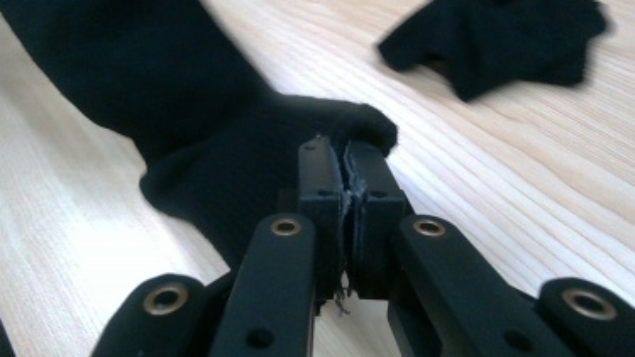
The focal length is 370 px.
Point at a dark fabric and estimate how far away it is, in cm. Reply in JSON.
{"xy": [505, 29], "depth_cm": 20.5}
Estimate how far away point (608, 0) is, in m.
0.24
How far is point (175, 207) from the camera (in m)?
0.18
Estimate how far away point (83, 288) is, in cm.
17.6
